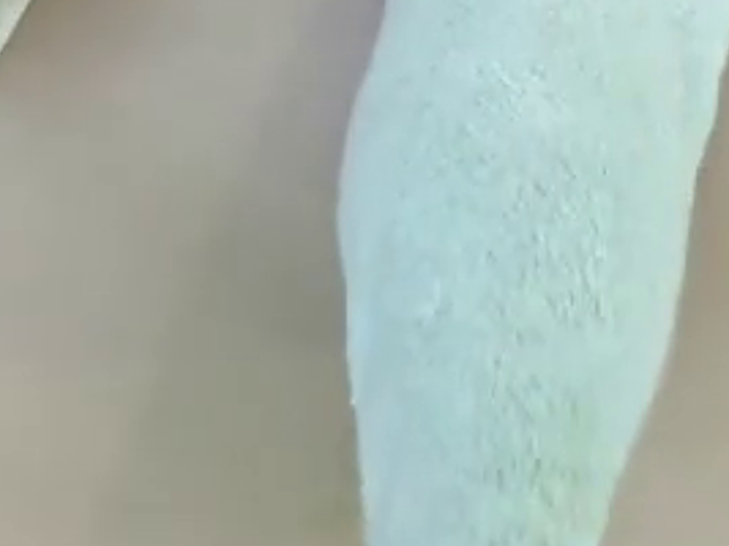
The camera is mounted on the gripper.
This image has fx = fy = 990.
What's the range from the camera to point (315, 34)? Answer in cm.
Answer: 29.7 centimeters
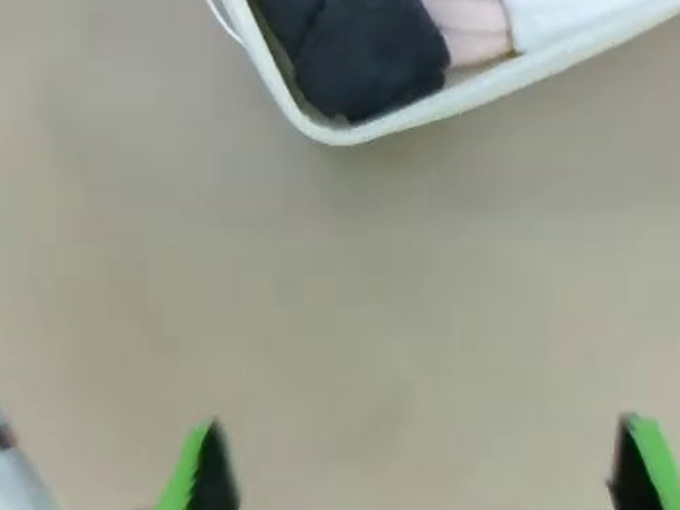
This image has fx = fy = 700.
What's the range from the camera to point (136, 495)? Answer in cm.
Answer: 49.1 centimeters
